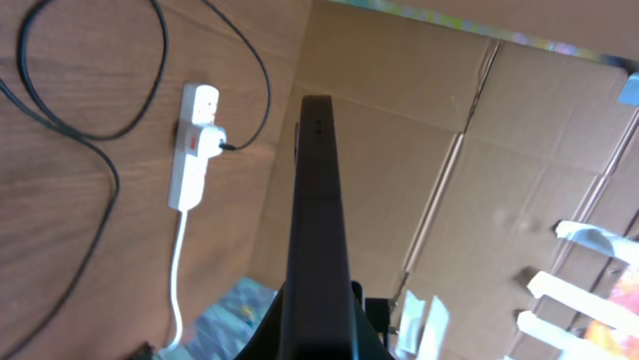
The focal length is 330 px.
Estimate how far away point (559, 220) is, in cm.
73.3
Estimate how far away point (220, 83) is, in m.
0.566
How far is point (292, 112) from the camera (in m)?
0.878
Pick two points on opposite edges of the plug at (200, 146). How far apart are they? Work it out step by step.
True size ≈ 21.1 cm
Edges: (191, 208), (209, 85)
Size in pixels = sqrt((209 - 191)^2 + (208 - 85)^2) = 124 px
